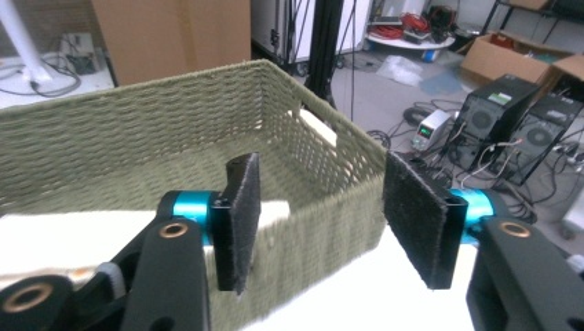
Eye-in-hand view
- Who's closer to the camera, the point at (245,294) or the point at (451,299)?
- The nearer one is the point at (245,294).
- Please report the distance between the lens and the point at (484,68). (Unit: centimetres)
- Estimated at 214 cm.
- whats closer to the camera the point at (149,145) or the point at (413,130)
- I'd say the point at (149,145).
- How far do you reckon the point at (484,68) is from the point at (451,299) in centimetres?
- roughly 237 cm
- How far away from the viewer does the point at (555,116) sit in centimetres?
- It's roughly 126 cm from the lens.
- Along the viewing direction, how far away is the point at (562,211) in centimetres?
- About 132 cm from the camera.
